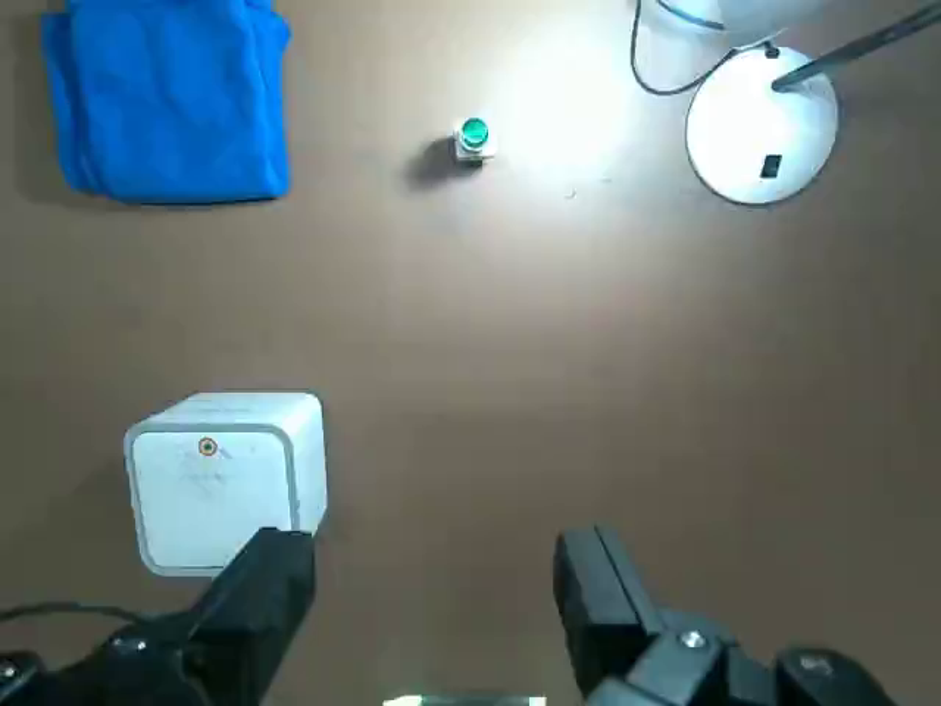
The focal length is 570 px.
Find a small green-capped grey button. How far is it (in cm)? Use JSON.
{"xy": [472, 138], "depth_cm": 46.9}
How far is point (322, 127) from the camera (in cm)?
54.3
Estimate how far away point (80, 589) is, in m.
0.658
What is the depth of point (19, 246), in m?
0.570
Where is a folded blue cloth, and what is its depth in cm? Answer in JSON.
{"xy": [163, 100], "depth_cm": 50.9}
